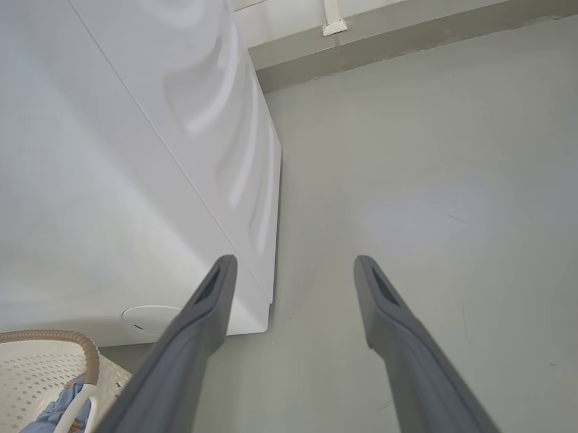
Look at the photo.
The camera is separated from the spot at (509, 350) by 0.29 metres.
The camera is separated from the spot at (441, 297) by 0.35 metres.
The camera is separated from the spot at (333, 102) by 0.68 metres.
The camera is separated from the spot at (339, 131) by 0.60 metres.
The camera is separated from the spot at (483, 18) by 0.66 metres.
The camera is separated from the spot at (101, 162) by 0.16 metres.
